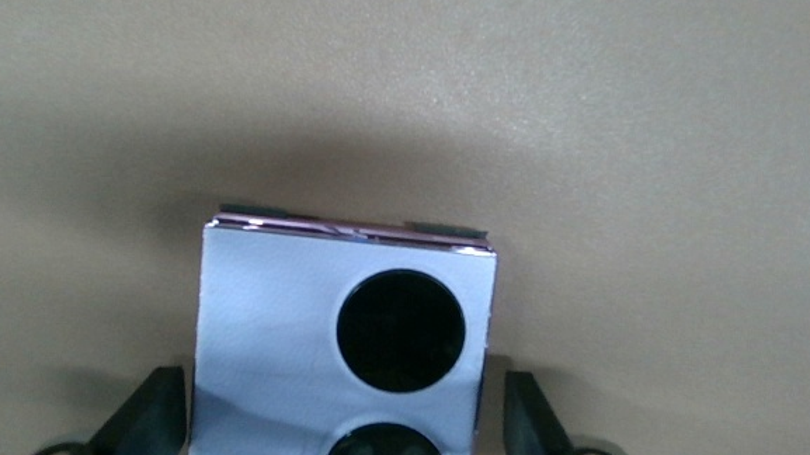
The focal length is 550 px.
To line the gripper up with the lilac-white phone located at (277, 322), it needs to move 1.6 cm to the left.
